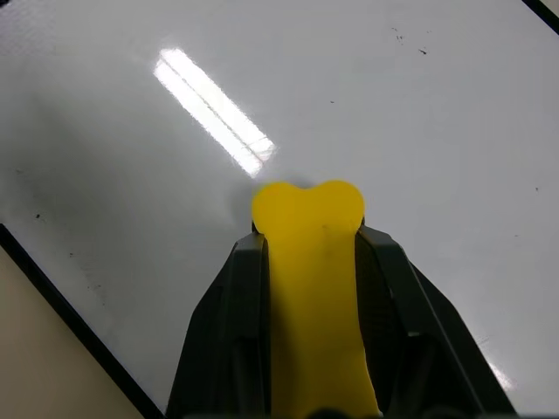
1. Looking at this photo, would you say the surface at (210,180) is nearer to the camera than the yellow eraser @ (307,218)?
No.
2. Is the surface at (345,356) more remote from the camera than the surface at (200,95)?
No.
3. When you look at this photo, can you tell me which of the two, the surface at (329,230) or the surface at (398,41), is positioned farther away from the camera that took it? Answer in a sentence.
When the surface at (329,230) and the surface at (398,41) are compared by camera distance, the farther is the surface at (398,41).
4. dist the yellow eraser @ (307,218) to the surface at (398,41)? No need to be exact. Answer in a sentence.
As the crow flies, the yellow eraser @ (307,218) to the surface at (398,41) is 9 centimeters.
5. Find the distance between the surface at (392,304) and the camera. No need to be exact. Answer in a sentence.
In this image, the depth of the surface at (392,304) is roughly 7 centimeters.
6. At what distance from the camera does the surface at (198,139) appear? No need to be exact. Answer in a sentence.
The z-distance from the camera to the surface at (198,139) is 12 centimeters.
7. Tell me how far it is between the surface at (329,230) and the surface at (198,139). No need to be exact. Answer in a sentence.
As the crow flies, the surface at (329,230) to the surface at (198,139) is 6 centimeters.
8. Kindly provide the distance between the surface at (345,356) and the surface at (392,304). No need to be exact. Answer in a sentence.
The Euclidean distance from the surface at (345,356) to the surface at (392,304) measures 3 centimeters.
